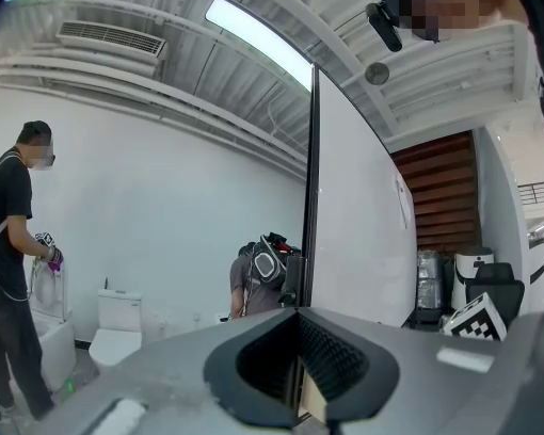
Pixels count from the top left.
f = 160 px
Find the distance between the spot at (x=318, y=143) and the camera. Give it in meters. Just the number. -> 0.298
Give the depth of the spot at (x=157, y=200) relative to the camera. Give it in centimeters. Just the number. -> 148.7
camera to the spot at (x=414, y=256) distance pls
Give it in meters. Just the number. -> 0.785
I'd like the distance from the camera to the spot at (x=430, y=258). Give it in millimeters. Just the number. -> 1579
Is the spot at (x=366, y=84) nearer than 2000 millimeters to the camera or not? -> Yes
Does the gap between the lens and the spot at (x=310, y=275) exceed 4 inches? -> Yes
